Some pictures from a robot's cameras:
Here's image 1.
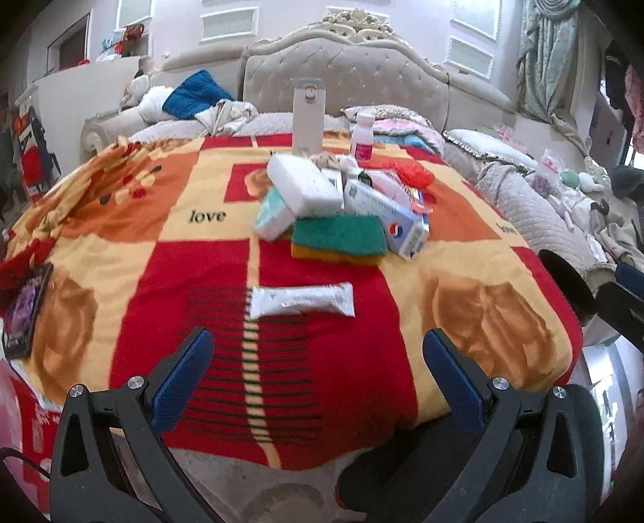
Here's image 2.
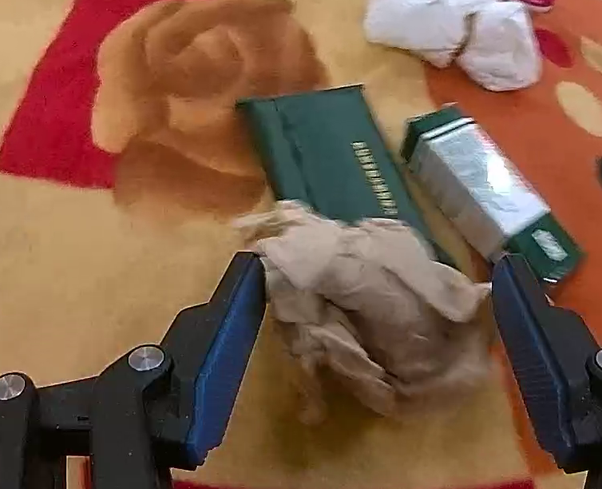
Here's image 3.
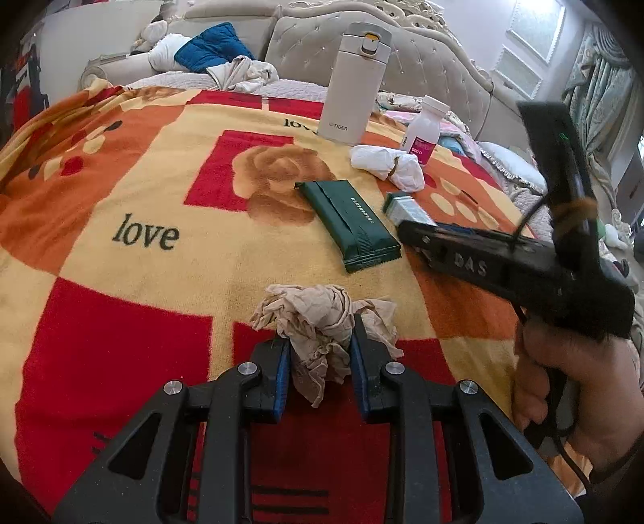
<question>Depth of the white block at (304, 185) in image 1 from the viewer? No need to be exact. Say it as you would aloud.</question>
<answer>twenty-five centimetres</answer>
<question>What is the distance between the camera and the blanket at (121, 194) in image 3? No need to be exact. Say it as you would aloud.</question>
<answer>fifteen centimetres</answer>
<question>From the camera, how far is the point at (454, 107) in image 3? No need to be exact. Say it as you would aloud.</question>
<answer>one hundred seventeen centimetres</answer>
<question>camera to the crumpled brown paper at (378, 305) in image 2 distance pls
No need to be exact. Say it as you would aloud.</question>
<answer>twelve centimetres</answer>
